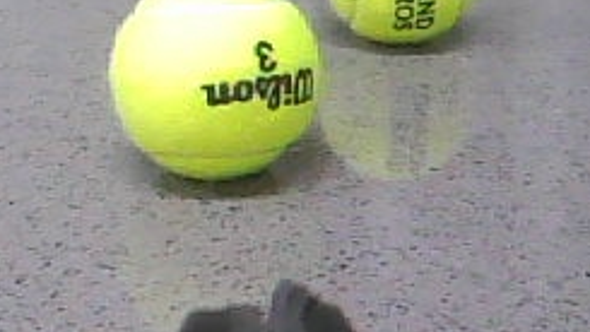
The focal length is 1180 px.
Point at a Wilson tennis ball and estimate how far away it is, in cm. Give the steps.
Position in the image: (215, 56)
Endpoints: (140, 147), (287, 1)
Apparent size = √((287 − 140)² + (147 − 1)²) = 207 px
Real size ≈ 6.5 cm
Distance from the camera = focal length × real size / apparent size = 1180 × 6.5 / 207 = 37.1 cm
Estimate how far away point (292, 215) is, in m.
0.36
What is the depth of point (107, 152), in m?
0.41
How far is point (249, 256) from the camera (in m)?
0.34
